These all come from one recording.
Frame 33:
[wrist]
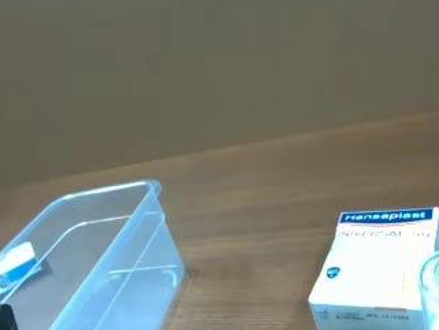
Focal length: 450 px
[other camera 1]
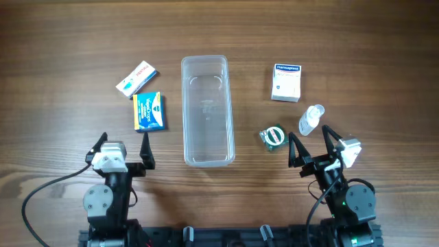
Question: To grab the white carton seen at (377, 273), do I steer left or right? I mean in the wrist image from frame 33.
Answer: Right.

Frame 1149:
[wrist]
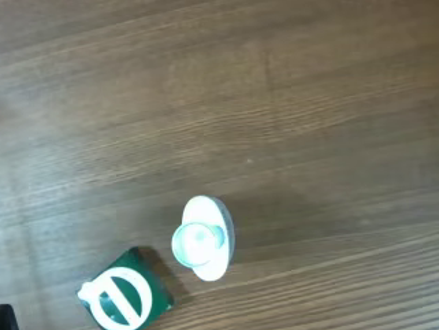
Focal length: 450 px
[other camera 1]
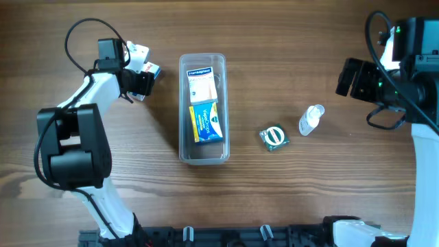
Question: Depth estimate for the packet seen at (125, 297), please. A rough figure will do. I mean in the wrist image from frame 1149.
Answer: 38 cm.

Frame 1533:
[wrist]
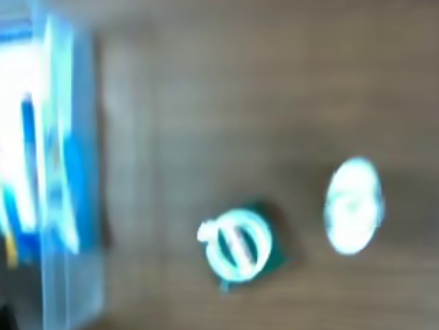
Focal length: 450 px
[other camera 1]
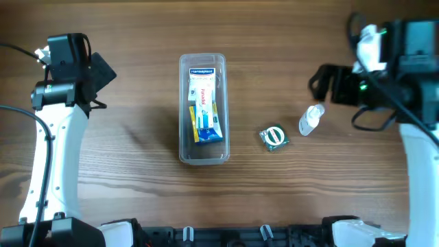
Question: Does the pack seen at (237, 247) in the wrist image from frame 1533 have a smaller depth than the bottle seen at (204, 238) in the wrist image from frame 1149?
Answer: No.

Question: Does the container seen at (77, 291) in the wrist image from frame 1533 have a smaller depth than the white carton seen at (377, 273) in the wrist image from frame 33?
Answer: No.

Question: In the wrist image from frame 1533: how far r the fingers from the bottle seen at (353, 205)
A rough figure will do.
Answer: 19 cm.

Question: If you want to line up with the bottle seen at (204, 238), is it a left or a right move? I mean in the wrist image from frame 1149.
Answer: Left.

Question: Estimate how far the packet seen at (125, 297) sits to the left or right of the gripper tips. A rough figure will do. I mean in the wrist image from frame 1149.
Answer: 10 cm to the left.

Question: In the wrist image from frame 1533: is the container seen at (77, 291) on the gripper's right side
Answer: No.

